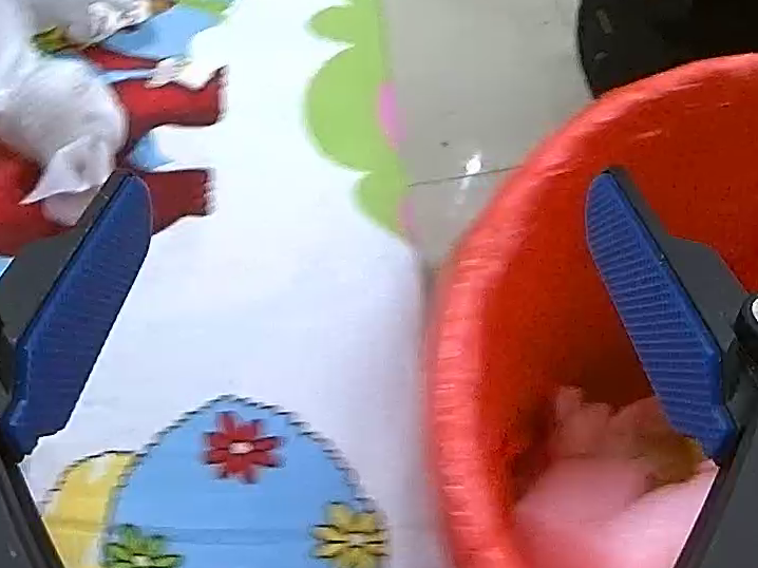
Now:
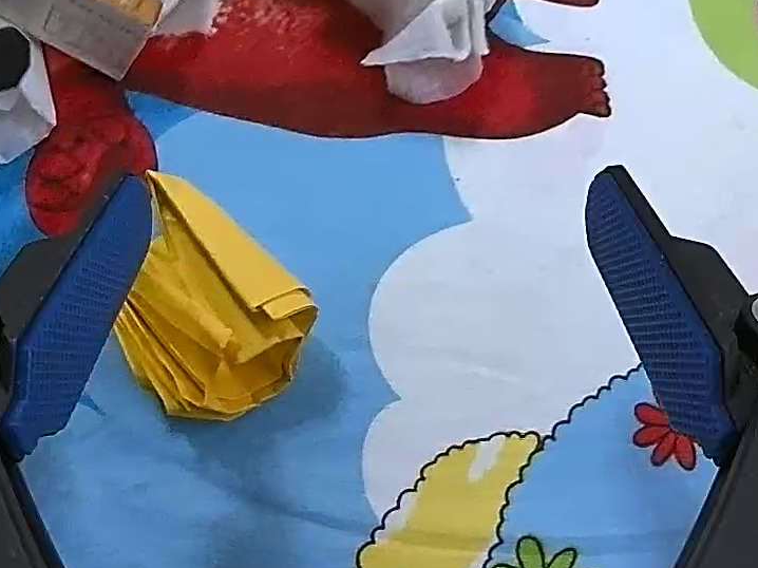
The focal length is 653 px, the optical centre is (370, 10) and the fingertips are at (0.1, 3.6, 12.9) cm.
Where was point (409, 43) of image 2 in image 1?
[48, 184]
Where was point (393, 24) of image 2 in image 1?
[42, 170]
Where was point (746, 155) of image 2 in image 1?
[326, 229]
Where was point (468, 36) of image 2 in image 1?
[93, 171]
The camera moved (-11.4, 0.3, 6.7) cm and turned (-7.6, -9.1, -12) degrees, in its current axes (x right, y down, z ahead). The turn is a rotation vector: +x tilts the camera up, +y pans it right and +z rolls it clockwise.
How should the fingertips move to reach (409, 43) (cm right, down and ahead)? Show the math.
Same point in image 1: (48, 184)
Lens distortion: too large to triangulate
Depth by eye ≈ 19.7 cm
Right of the camera = (x − centre x) × depth / focal length = (409 − 370) × 19.7 / 653 = 1.2 cm
Down from the camera = (y − centre y) × depth / focal length = (43 − 10) × 19.7 / 653 = 1.0 cm
From the fingertips = (right, down, depth) − fingertips = (1.2, 1.0, 19.7) − (0.1, 3.6, 12.9) = (1.1, -2.6, 6.8) cm
Would closing now pinch that exact spot? no
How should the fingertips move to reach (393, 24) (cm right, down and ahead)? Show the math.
Same point in image 1: (42, 170)
Lens distortion: too large to triangulate
Depth by eye ≈ 21.1 cm
Right of the camera = (x − centre x) × depth / focal length = (393 − 370) × 21.1 / 653 = 0.7 cm
Down from the camera = (y − centre y) × depth / focal length = (24 − 10) × 21.1 / 653 = 0.5 cm
From the fingertips = (right, down, depth) − fingertips = (0.7, 0.5, 21.1) − (0.1, 3.6, 12.9) = (0.6, -3.1, 8.2) cm
Would closing now pinch that exact spot? no
